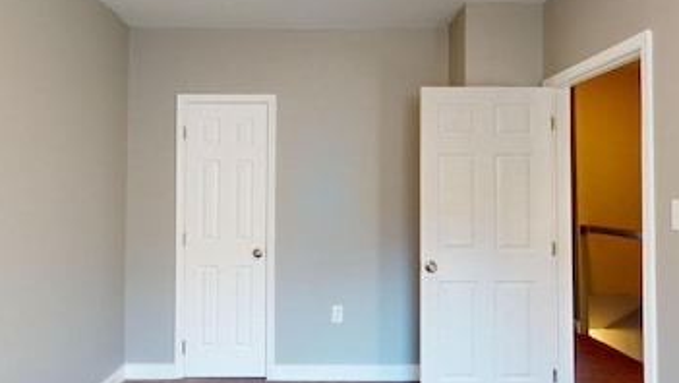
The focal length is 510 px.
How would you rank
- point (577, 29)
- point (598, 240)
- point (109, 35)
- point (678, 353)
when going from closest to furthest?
1. point (678, 353)
2. point (577, 29)
3. point (109, 35)
4. point (598, 240)

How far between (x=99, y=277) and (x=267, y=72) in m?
1.76

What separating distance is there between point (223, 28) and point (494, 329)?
2685 mm

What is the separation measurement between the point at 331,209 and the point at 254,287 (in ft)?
2.56

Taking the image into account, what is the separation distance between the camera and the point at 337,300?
365 centimetres

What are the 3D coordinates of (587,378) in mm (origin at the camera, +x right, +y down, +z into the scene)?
(1726, 1301, 3655)

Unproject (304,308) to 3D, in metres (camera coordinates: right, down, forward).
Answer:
(-0.25, 0.83, 3.64)

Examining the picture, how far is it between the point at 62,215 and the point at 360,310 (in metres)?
2.01

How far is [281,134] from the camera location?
364cm

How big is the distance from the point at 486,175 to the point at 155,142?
227 centimetres

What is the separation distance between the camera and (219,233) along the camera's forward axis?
3.64 m

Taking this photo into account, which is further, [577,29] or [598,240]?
[598,240]

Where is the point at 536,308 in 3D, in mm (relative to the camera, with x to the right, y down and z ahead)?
(1151, 682, 3045)

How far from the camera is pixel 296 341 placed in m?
3.65

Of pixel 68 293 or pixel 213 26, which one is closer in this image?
pixel 68 293

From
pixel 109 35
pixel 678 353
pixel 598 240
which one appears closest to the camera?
pixel 678 353

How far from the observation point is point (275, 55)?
3.63 m

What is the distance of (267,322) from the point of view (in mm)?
3631

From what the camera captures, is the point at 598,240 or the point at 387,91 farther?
the point at 598,240

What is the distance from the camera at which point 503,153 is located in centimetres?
304

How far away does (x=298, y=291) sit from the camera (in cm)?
365

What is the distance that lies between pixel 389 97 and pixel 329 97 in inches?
16.9

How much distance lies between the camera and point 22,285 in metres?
2.34
